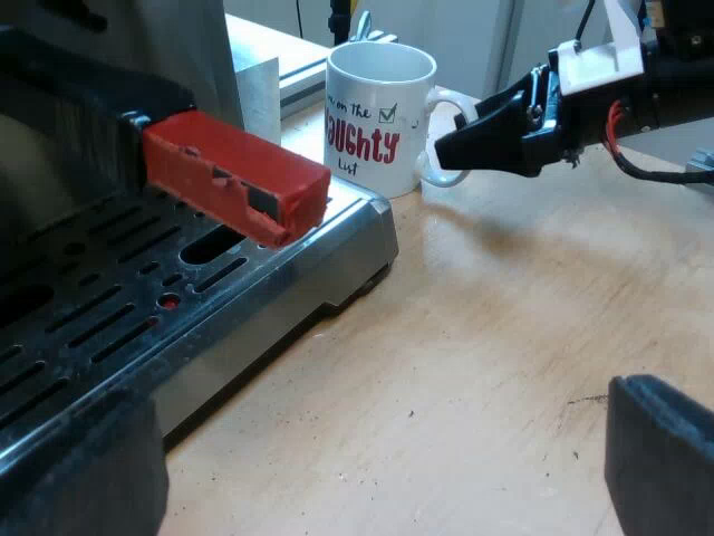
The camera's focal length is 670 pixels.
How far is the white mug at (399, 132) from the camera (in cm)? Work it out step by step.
True size ≈ 11.7 cm
Endpoints: (397, 196), (404, 45)
Size in pixels = √((404 - 397)² + (196 - 45)²) = 151 px
Depth = focal length × true size / size in pixels = 670 × 11.7 / 151 = 51.9 cm
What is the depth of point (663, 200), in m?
0.56
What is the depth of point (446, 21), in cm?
112.0
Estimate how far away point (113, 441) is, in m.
0.10
